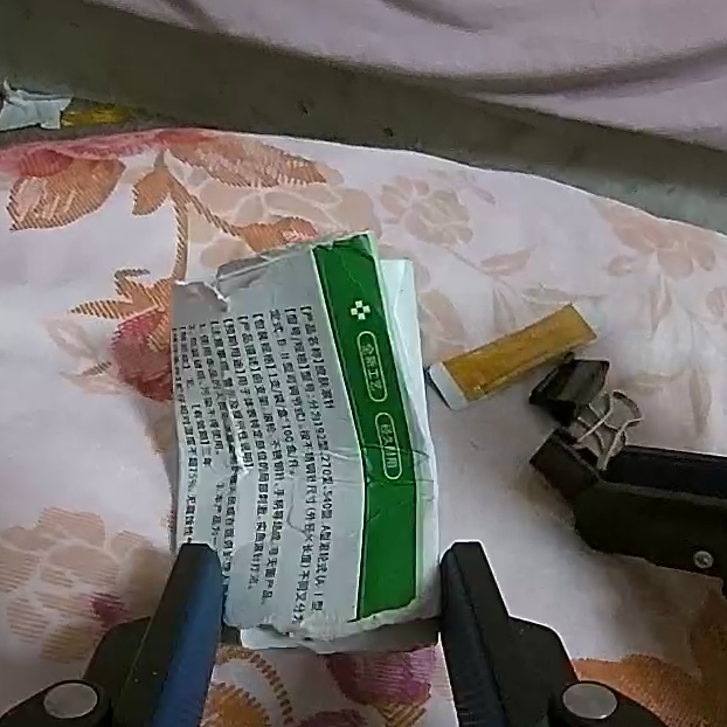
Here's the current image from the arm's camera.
Quick one: depth of the green-and-white sachet?
Answer: 130 mm
Give me the longest visible dimension of the green-and-white sachet.
Answer: 71 mm
